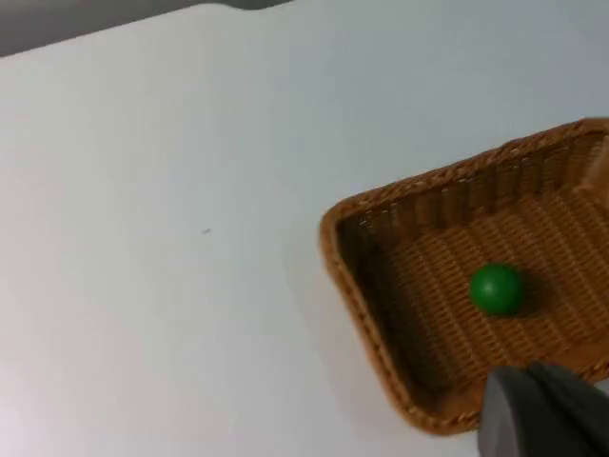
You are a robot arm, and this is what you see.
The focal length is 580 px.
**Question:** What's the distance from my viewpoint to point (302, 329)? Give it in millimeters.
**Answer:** 495

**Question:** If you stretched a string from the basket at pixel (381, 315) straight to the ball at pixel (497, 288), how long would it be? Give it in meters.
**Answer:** 0.10

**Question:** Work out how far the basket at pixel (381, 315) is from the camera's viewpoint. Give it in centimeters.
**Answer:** 49

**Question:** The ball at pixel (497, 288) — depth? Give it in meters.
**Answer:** 0.47

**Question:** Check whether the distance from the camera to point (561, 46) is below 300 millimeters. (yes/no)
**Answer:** no

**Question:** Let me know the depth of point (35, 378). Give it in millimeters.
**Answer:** 481

